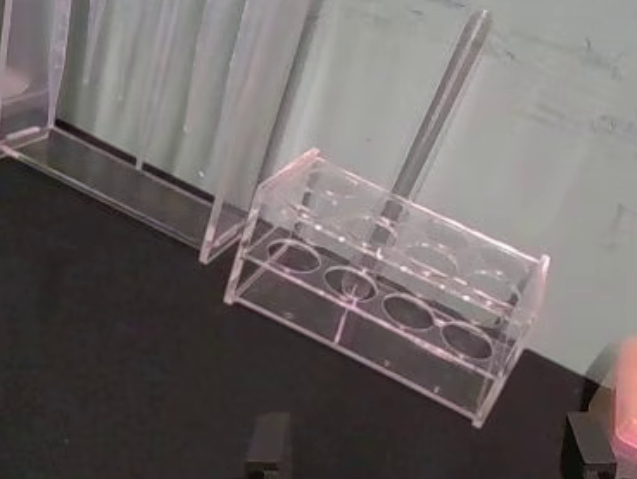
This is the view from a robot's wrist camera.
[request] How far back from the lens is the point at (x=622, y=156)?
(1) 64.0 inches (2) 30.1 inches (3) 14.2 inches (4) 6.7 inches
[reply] 3
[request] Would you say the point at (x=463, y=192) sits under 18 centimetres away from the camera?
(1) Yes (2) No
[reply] 2
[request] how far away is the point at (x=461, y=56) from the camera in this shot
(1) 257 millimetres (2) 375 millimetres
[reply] 2
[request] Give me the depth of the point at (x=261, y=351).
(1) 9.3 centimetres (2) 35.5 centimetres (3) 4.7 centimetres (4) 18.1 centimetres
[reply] 2
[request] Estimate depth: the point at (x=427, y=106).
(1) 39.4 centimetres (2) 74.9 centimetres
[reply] 1
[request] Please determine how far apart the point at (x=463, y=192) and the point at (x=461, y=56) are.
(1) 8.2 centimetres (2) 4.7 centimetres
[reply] 1
